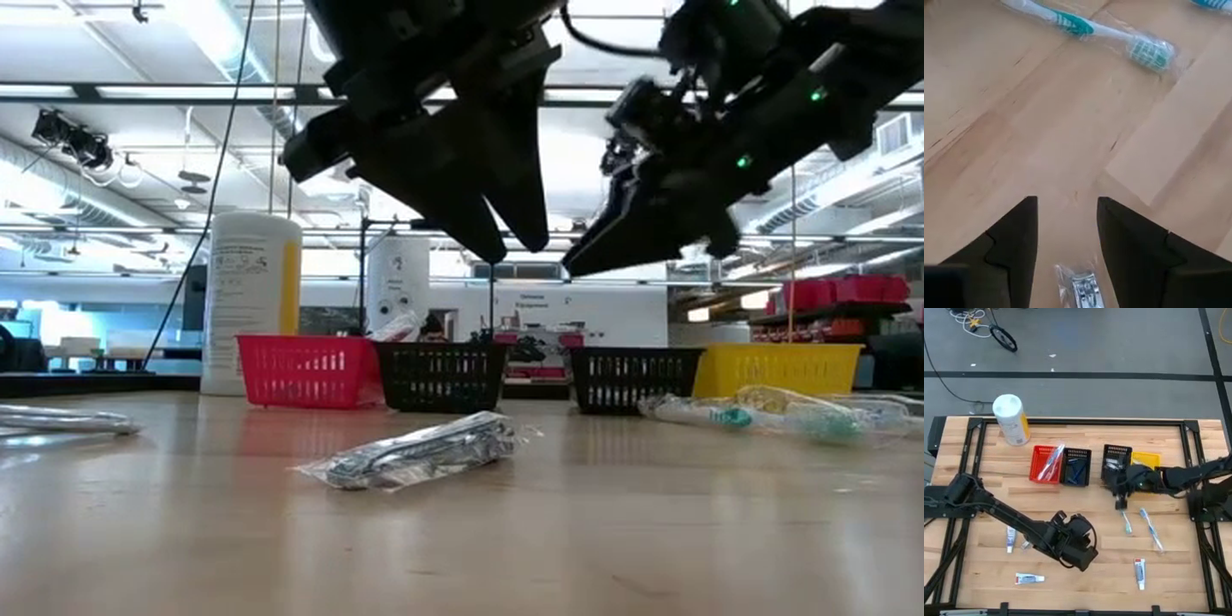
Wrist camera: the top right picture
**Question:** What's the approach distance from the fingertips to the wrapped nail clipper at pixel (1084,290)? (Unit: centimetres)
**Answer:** 3.9 cm.

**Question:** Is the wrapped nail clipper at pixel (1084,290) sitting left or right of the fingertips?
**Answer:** Right.

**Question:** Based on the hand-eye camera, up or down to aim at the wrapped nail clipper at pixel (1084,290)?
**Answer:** Down.

